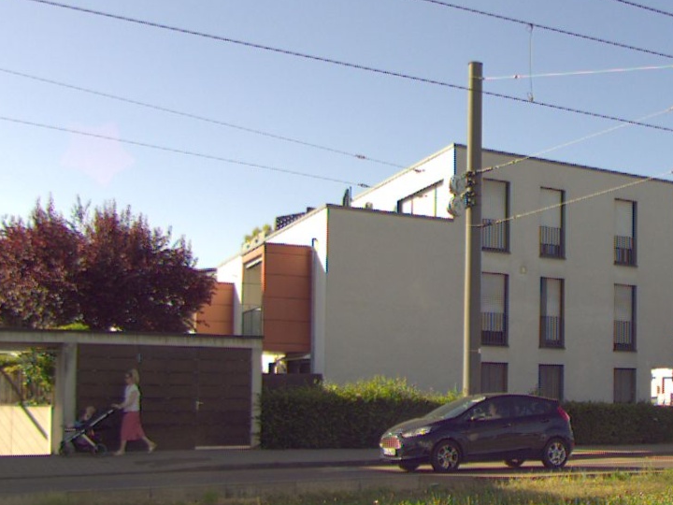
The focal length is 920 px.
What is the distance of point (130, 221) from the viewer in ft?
102

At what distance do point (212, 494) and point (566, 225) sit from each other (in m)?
21.4

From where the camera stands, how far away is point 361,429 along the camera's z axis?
75.6ft

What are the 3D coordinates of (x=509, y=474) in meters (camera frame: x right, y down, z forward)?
(2.77, 3.40, 14.33)

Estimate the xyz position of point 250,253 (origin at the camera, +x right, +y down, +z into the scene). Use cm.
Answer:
(-260, 9, 2972)

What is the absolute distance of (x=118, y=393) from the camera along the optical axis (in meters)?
21.4

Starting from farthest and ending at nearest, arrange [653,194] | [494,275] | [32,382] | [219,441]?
1. [653,194]
2. [494,275]
3. [32,382]
4. [219,441]

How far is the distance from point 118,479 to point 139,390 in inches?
254

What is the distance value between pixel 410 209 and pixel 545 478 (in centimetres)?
1575

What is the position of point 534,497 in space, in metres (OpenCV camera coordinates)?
(2.46, 2.92, 11.11)

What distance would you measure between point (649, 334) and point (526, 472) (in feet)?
63.0

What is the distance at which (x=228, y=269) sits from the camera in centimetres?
3907

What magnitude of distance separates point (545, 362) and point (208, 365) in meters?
12.9

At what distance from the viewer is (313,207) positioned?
28536mm

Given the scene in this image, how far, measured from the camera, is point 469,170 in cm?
2476

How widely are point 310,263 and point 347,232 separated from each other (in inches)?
58.9

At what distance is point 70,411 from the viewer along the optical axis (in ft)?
69.2

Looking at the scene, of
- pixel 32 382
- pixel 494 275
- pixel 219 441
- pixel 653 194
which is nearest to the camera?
pixel 219 441

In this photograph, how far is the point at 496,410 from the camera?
57.6ft

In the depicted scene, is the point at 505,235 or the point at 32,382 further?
the point at 505,235

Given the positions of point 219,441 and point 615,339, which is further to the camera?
point 615,339

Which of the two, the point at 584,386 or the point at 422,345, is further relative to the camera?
the point at 584,386

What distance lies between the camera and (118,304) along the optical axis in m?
27.9
